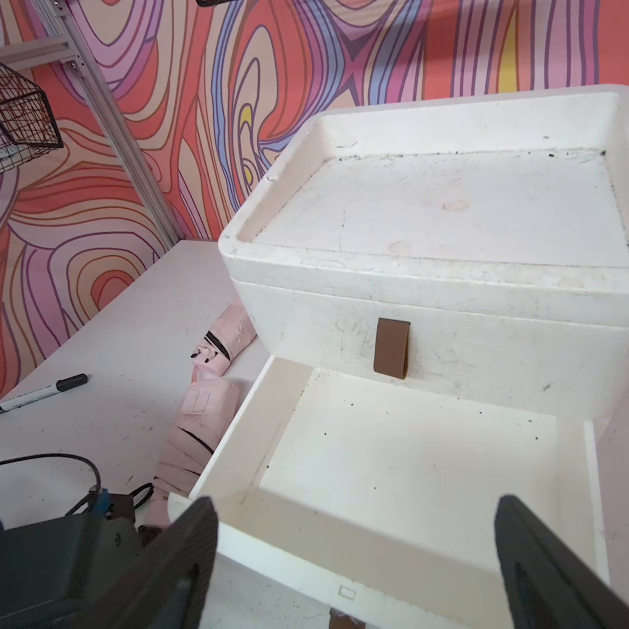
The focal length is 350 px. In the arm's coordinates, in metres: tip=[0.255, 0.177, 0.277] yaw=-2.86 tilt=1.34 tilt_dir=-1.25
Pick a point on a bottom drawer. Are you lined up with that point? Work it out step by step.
Bottom drawer: pixel (357, 477)
Where the gripper would land if it went straight down: below the picture
Error right in the picture ≈ -0.032 m
Error up in the picture ≈ 0.103 m
Picture right, in the arm's axes = (cos(yaw), sin(yaw)) = (cos(-2.86), sin(-2.86)) = (-0.961, -0.278)
Picture up, in the arm's axes = (-sin(yaw), cos(yaw)) = (0.278, -0.961)
Move = error right × picture right + error up × picture up = -0.032 × (-0.961, -0.278) + 0.103 × (0.278, -0.961) = (0.059, -0.090) m
Target = tip + move = (0.255, 0.177) + (0.059, -0.090) = (0.314, 0.087) m
Length of the move = √(0.059² + (-0.090)²) = 0.108 m
Lined up (within 0.02 m)? 0.108 ≥ 0.02, so no
